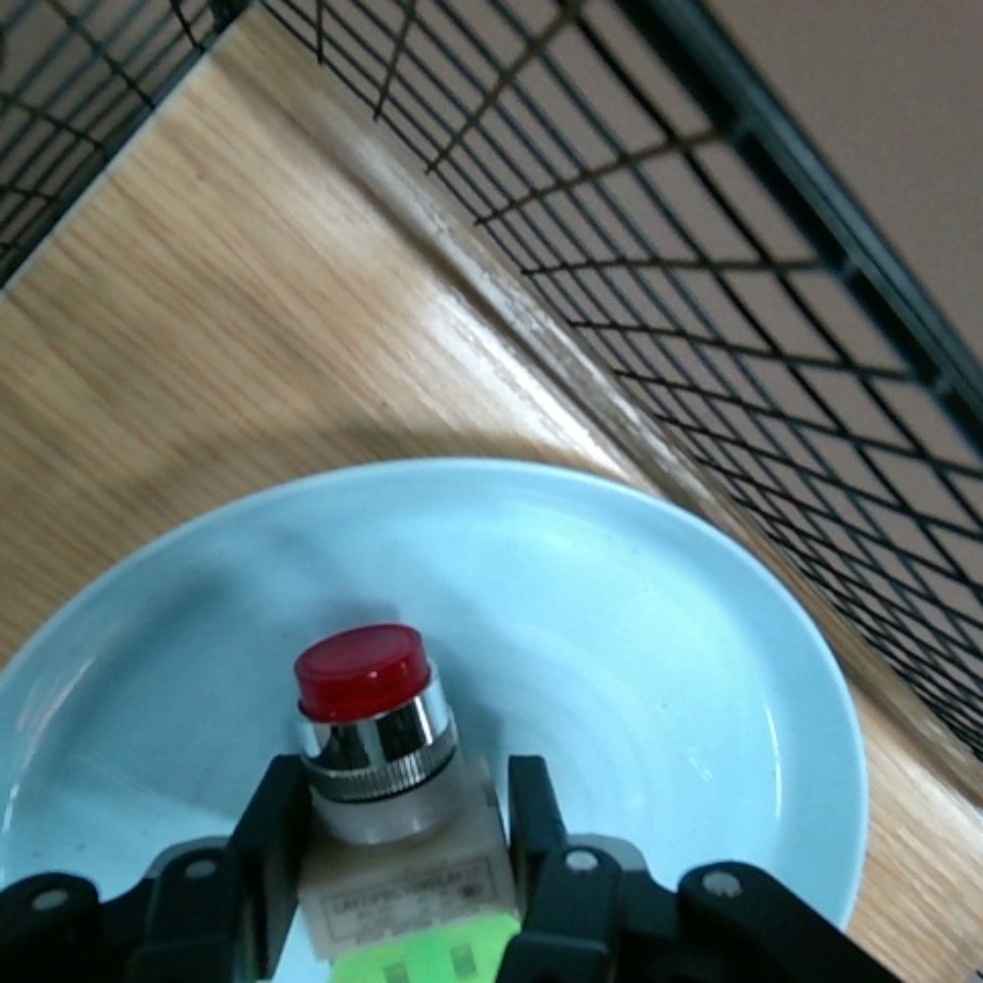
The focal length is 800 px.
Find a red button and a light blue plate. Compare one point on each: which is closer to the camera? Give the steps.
Red button: at (365, 670), depth: about 13.2 cm
Light blue plate: at (607, 635), depth: about 16.4 cm
Comparison: 13.2 < 16.4
Closer: red button
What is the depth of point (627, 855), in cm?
12.9
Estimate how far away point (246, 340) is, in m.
0.14
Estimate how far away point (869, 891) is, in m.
0.20
